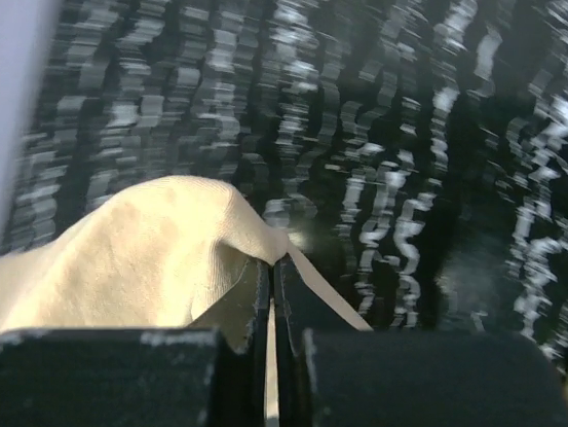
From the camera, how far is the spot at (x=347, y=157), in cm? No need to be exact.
52 cm
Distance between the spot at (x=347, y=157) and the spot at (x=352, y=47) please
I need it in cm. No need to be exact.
15 cm
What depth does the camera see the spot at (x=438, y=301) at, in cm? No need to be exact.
46 cm
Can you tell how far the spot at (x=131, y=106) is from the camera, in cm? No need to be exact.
65 cm
